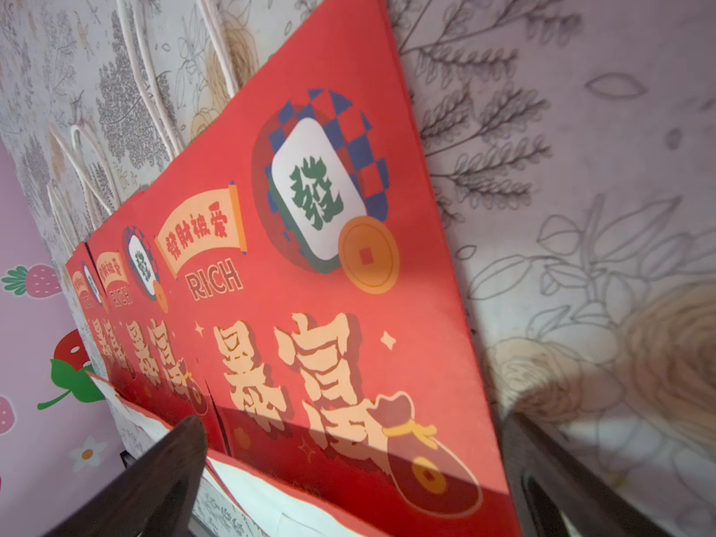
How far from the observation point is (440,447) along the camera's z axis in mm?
115

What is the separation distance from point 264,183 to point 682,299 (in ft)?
0.455

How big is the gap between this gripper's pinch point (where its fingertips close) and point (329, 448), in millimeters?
77

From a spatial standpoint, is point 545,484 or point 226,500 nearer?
point 545,484

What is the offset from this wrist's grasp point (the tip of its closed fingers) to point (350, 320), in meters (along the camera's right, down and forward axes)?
(-0.002, -0.029, 0.030)

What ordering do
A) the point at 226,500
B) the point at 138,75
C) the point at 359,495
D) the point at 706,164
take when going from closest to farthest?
1. the point at 706,164
2. the point at 359,495
3. the point at 138,75
4. the point at 226,500

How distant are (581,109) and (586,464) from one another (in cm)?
9.1

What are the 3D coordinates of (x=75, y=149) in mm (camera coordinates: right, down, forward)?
(-288, -113, 298)

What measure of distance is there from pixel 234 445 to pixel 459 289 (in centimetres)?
22.1

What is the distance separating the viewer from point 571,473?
0.229ft

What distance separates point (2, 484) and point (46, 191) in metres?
0.532

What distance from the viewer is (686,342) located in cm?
7.0

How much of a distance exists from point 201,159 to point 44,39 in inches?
10.99

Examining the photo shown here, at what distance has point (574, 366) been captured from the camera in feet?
0.279

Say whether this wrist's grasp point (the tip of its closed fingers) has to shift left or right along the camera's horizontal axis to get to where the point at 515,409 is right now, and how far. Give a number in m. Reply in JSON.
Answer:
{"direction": "right", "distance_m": 0.052}

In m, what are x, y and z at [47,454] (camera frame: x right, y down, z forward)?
(-0.629, 0.351, 0.600)

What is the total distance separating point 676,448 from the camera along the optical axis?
7.7cm

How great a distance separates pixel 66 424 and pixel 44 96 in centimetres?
63.2

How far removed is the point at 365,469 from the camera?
0.482 ft

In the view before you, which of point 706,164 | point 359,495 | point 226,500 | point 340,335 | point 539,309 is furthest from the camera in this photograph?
point 226,500

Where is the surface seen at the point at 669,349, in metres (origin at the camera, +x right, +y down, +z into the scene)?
(0.073, 0.018, 0.072)

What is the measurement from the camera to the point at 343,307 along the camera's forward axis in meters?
0.126

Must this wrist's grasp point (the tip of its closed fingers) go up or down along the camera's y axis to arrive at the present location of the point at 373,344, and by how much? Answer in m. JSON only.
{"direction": "up", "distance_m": 0.021}

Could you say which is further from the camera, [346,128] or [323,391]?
[323,391]

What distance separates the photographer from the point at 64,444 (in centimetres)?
62.1

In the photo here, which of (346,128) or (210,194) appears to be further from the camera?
(210,194)

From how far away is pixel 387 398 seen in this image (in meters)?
0.126
